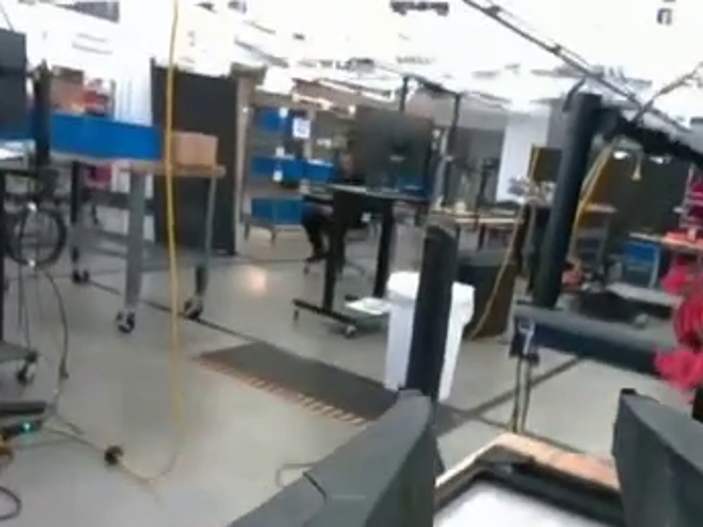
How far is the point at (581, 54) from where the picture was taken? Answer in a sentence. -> Measured from the camera, the point at (581, 54) is 5.15 m away.
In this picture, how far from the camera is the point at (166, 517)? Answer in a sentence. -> Along the camera's viewing axis, the point at (166, 517) is 2.26 m out.
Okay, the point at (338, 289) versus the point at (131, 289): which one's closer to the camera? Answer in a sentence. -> Weighing the point at (338, 289) against the point at (131, 289) for camera distance, the nearer is the point at (131, 289).
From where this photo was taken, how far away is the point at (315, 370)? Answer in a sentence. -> From the viewpoint of this photo, the point at (315, 370) is 3.90 m away.
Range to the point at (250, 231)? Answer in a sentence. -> The z-distance from the camera to the point at (250, 231) is 6.68 m.
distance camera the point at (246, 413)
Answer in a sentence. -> Along the camera's viewing axis, the point at (246, 413) is 3.18 m out.
